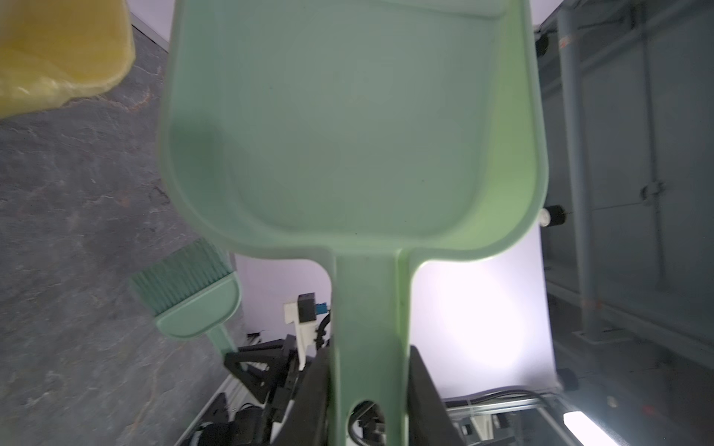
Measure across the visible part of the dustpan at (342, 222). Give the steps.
Actual size ≈ 11.6 cm
Endpoints: (189, 222), (533, 222)
Size in the image = 533 − 189 = 344 px
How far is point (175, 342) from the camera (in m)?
0.468
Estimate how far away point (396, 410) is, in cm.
7.8
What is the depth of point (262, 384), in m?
0.355
